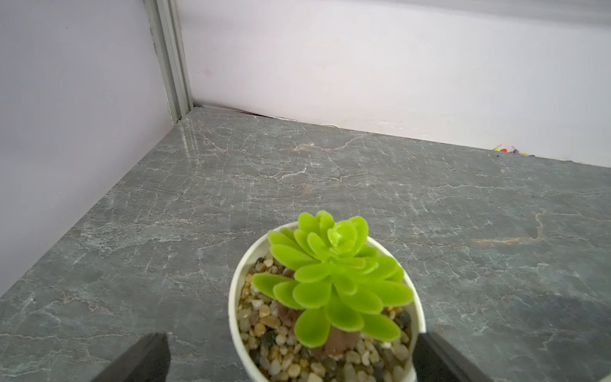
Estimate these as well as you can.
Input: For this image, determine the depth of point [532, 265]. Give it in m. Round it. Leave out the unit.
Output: 0.27
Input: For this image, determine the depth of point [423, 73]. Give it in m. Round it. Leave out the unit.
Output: 0.41
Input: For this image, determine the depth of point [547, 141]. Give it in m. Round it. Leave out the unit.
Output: 0.44
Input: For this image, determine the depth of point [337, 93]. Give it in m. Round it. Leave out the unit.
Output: 0.44
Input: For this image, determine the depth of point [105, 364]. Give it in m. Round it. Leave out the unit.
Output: 0.17
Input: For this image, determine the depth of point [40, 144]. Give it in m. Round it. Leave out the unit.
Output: 0.23
